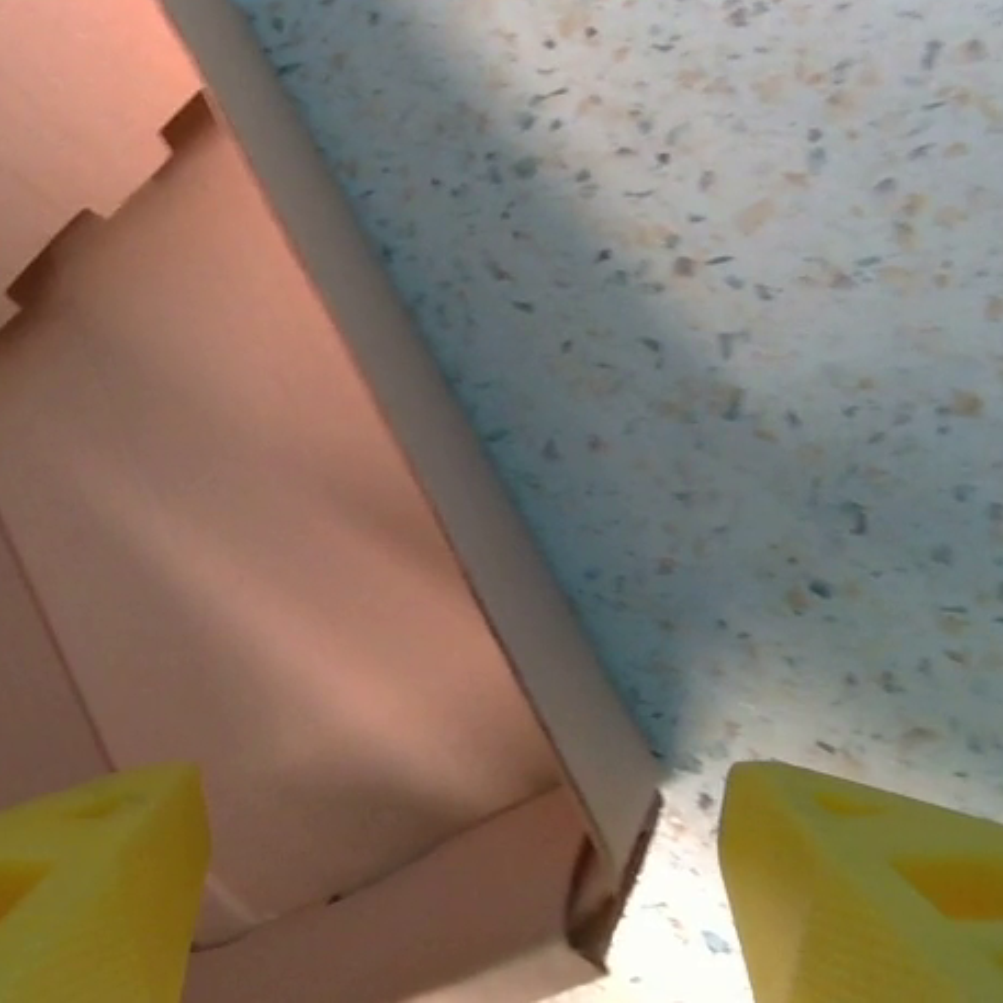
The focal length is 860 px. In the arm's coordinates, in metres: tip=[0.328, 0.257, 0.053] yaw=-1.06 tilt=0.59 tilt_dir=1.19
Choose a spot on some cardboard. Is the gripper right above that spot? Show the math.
Cardboard: at (121, 481)
Where the gripper would land: (566, 706)
Error right in the image ≈ -0.088 m
Error up in the image ≈ 0.035 m
Image right, in the arm's axes = (cos(yaw), sin(yaw)) = (cos(-1.06), sin(-1.06)) = (0.489, -0.872)
Image up, in the arm's axes = (-sin(yaw), cos(yaw)) = (0.872, 0.489)
Move = error right × image right + error up × image up = -0.088 × (0.489, -0.872) + 0.035 × (0.872, 0.489) = (-0.013, 0.094) m
Goal = tip + move = (0.328, 0.257) + (-0.013, 0.094) = (0.315, 0.351) m
Distance to move = √((-0.013)² + 0.094²) = 0.095 m
Lined up (within 0.02 m)? 0.095 ≥ 0.02, so no
